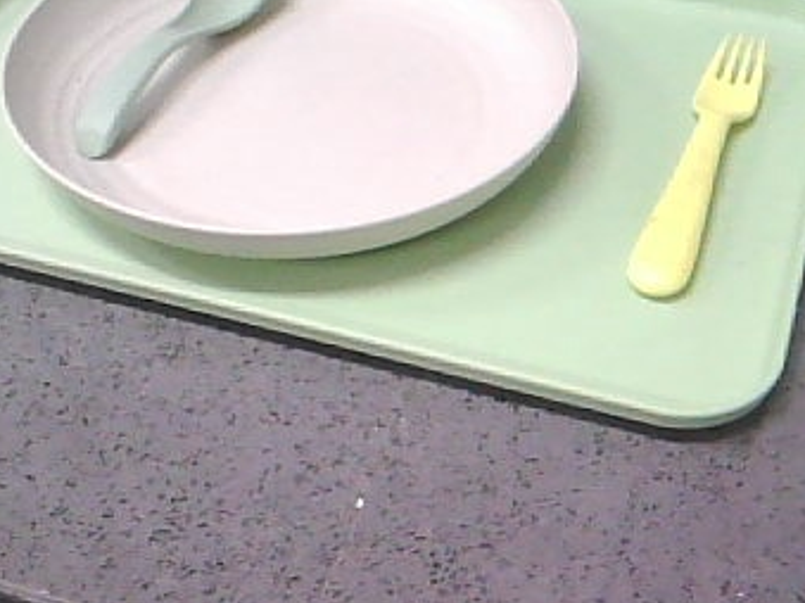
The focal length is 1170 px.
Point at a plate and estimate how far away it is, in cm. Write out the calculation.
Pixel: (407, 72)
Edges: (3, 84), (575, 84)
Size in pixels = 575 - 3 = 572 px
Physical size ≈ 21.8 cm
Depth = focal length * physical size / size in pixels = 1170 * 21.8 / 572 = 44.6 cm
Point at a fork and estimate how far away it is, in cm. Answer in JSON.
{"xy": [727, 96], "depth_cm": 47.9}
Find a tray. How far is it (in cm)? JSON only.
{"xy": [511, 297], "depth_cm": 41.0}
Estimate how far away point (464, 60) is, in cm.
50.0
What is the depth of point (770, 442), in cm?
36.9
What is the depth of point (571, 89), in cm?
43.6
